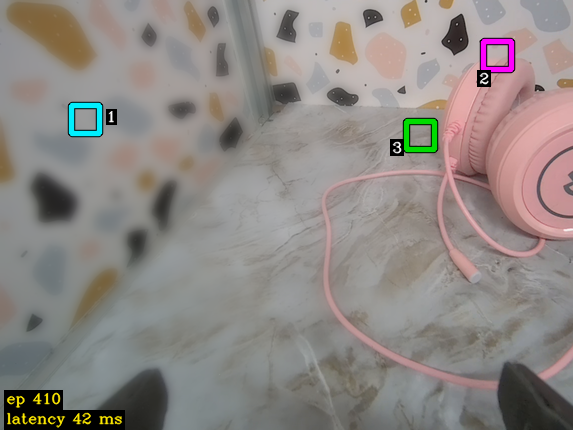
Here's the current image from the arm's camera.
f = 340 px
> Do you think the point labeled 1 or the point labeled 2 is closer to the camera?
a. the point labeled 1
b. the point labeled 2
a
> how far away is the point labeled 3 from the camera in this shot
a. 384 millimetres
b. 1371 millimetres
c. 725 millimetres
a
